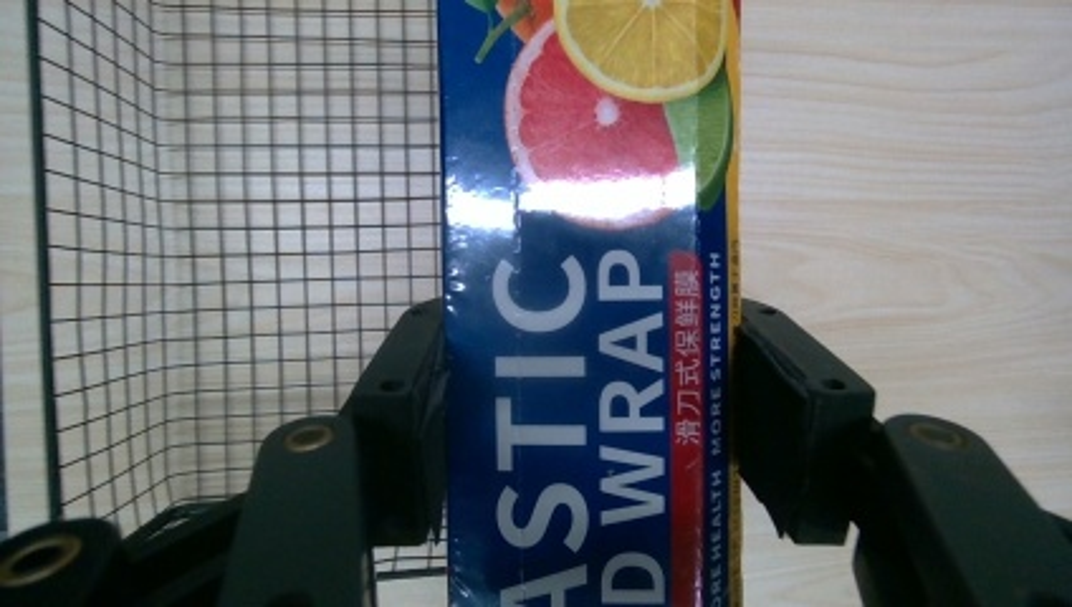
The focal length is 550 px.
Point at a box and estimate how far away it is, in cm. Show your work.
Location: (590, 89)
Opposite edges: (446, 303), (737, 303)
Span in the image = 737 - 446 = 291 px
True span ≈ 3.9 cm
Distance = focal length · true span / span in the image = 550 · 3.9 / 291 = 7.4 cm
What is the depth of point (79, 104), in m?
0.252
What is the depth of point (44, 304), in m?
0.185
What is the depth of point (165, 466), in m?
0.259
